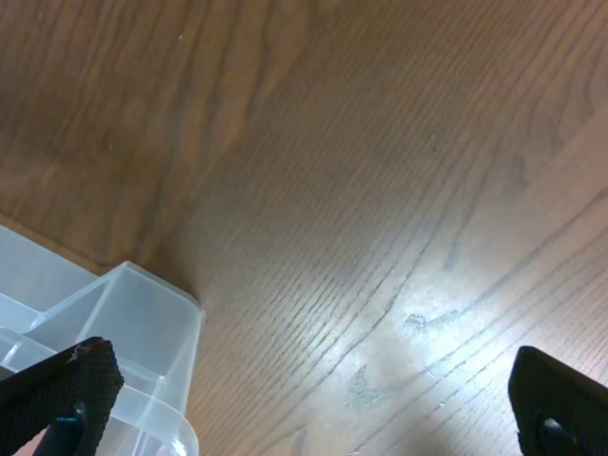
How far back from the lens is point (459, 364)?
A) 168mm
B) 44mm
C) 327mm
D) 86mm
C
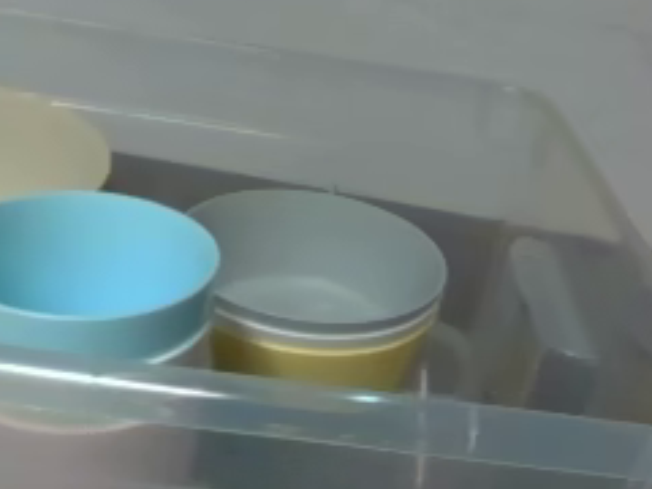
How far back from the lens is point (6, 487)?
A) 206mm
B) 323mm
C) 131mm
A
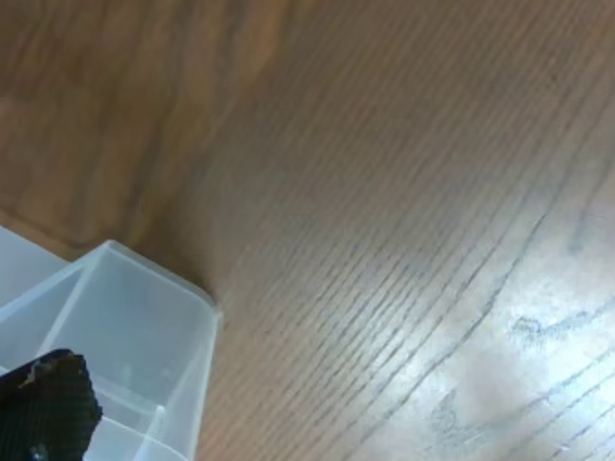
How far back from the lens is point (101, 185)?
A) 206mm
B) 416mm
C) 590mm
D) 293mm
D
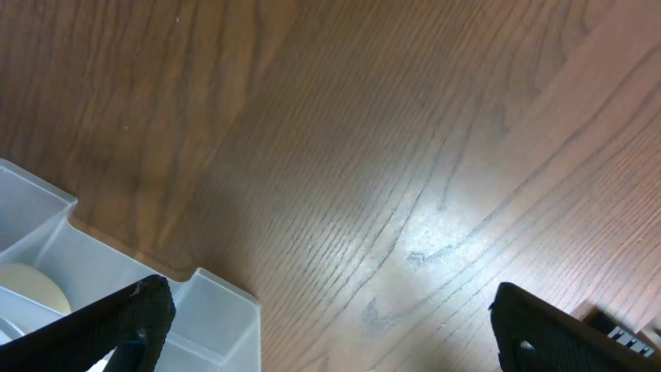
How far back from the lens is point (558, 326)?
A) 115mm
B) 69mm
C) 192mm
B
